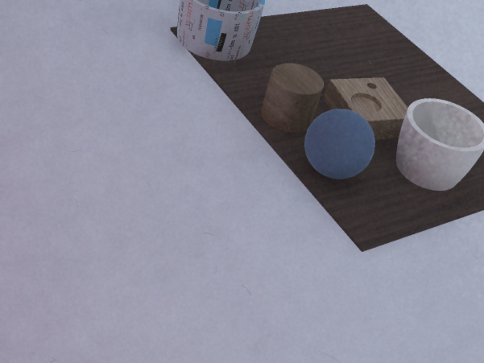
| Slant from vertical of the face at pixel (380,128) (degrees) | 0 |
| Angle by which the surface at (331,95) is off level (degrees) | 90 |
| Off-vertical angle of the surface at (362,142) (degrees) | 40 |
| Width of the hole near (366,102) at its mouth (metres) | 0.029 |
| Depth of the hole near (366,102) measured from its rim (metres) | 0.004 |
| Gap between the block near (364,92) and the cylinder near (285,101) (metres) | 0.026 |
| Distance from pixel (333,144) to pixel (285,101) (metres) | 0.075 |
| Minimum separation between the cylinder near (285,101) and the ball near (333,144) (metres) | 0.023 |
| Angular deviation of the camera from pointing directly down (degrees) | 50 |
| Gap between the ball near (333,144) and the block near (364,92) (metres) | 0.024 |
